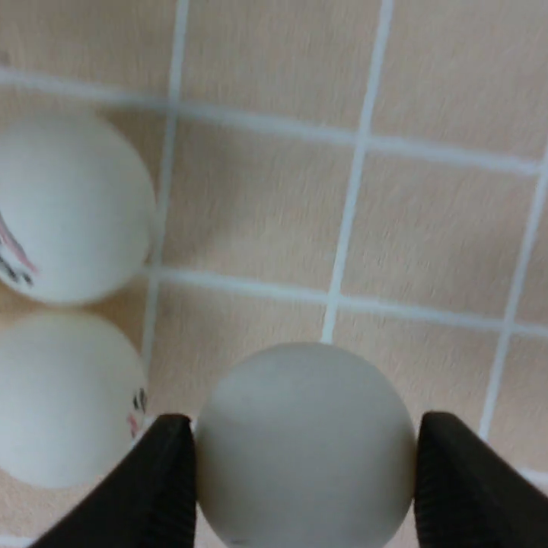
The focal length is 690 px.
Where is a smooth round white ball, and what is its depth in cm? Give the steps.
Location: (304, 434)
Endpoints: (196, 445), (415, 445)
Size in the image = 415 - 196 = 219 px
True size ≈ 3.5 cm
Depth = focal length * true size / size in the image = 690 * 3.5 / 219 = 11.0 cm
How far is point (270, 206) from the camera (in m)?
0.178
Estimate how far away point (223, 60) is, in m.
0.169
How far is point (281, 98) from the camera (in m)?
0.172
